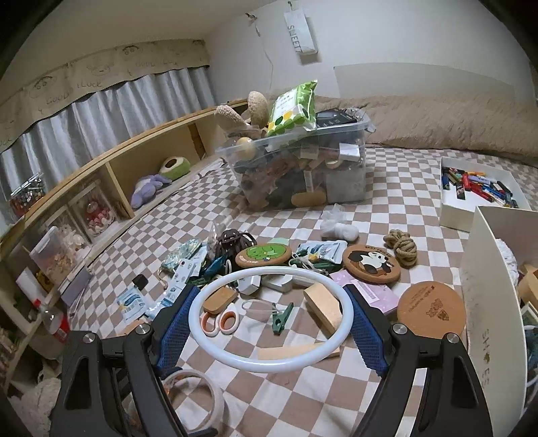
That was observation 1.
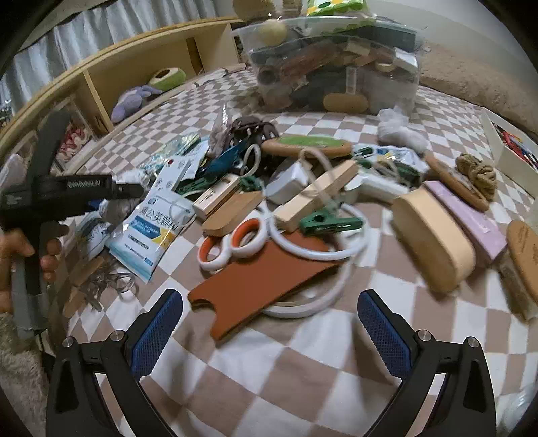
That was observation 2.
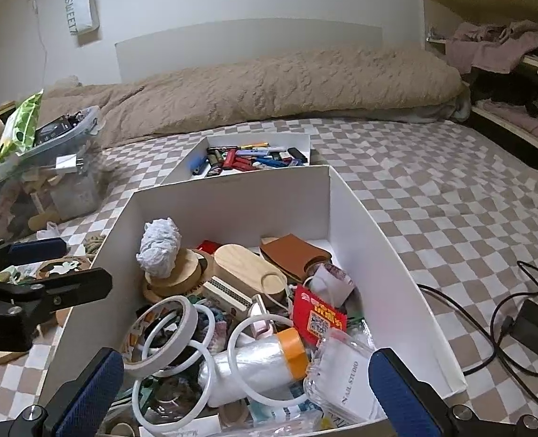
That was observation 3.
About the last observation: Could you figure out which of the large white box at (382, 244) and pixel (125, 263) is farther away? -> Pixel (125, 263) is the more distant one.
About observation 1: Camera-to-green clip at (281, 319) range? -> About 26.4 cm from the camera.
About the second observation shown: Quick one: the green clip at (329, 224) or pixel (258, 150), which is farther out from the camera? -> Pixel (258, 150) lies farther out.
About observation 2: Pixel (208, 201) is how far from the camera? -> Around 19.3 cm.
